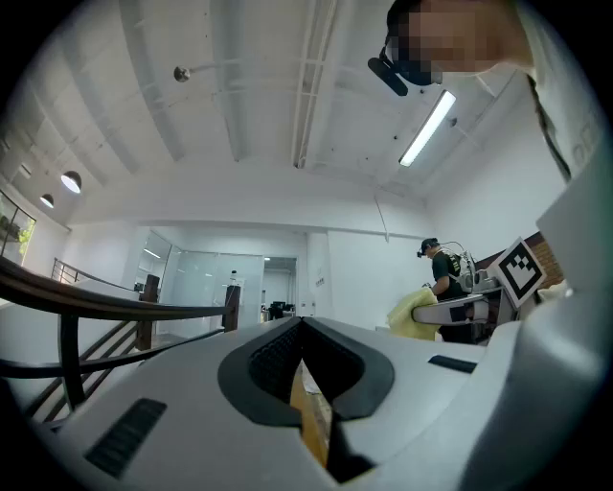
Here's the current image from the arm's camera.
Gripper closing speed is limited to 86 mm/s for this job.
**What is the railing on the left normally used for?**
It is normally used to keep people from falling over an edge and to give them something to hold.

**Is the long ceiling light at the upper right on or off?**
It is on.

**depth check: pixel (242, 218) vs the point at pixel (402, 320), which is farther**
Pixel (242, 218)

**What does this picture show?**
It is a wide-angle view past a gripper's jaws into a white, high-ceilinged room with a railing on the left, a person leaning in close at the top right and another person working in the background.

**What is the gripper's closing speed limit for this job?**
The gripper's closing speed limit is 86 mm/s.

